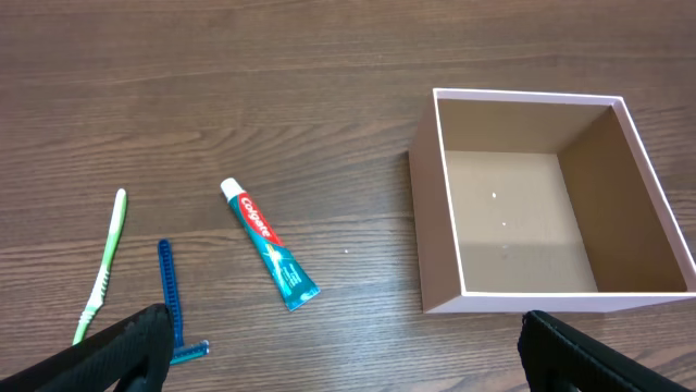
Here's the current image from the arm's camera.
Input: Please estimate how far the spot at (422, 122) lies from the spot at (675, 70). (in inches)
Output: 17.1
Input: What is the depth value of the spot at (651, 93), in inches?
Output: 18.8
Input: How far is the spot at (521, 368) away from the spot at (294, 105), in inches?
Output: 14.4
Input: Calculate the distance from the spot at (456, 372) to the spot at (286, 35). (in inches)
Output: 17.7
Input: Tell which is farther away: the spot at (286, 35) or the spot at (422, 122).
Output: spot at (286, 35)
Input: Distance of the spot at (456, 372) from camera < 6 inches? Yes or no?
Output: no
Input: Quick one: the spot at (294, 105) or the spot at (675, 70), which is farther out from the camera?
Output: spot at (675, 70)
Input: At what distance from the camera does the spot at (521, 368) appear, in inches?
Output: 12.5
